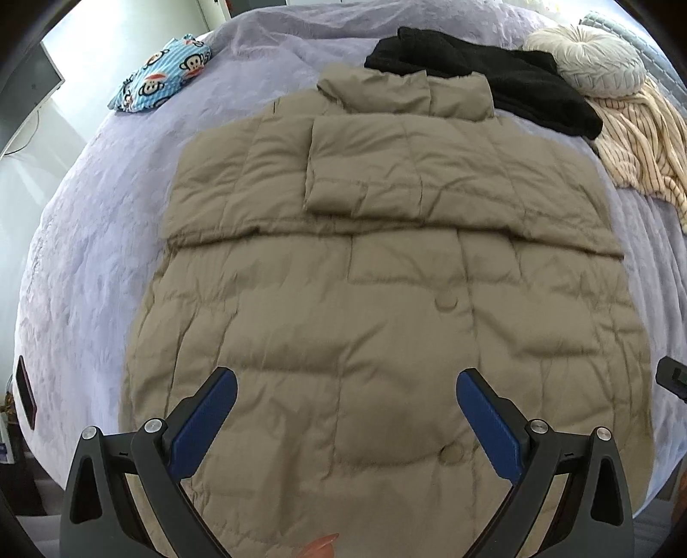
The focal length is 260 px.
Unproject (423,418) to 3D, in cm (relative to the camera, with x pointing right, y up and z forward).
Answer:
(4.6, -7.5, 14.1)

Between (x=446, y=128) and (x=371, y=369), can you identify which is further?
(x=446, y=128)

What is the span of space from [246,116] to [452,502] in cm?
50.7

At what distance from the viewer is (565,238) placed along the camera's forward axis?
188 mm

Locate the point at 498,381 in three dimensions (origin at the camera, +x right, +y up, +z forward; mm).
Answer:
(100, -58, 147)

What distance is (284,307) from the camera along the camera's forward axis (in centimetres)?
18.3

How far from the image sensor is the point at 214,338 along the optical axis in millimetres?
181

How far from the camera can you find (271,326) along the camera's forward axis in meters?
0.178

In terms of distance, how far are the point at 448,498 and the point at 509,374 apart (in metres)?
0.091

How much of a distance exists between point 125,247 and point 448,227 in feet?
1.210

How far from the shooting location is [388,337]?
6.45 inches

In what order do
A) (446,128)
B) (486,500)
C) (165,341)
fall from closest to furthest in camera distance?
(486,500)
(165,341)
(446,128)

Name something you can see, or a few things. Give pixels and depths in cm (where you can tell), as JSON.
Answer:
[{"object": "tan puffer jacket", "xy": [386, 309], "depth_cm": 17.4}, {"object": "black garment", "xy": [521, 83]}, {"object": "lavender bed", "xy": [86, 240]}]

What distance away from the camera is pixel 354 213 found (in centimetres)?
20.5

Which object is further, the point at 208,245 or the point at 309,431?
the point at 208,245

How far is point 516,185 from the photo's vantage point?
20.1 centimetres

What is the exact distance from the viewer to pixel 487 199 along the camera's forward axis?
198mm

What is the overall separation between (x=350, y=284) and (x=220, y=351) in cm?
10.7
